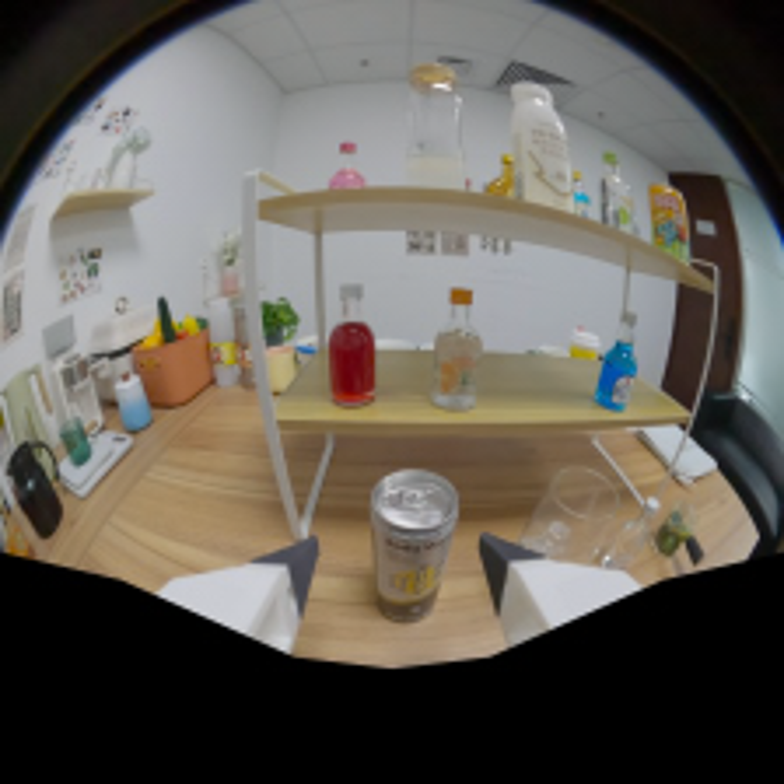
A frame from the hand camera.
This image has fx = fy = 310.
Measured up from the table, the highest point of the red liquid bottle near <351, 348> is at 249 mm.
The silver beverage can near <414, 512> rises 146 mm from the table.
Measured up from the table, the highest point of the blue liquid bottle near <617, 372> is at 252 mm.
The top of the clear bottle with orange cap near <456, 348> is 249 mm above the table.
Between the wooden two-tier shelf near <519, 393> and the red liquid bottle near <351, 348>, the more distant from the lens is the wooden two-tier shelf.
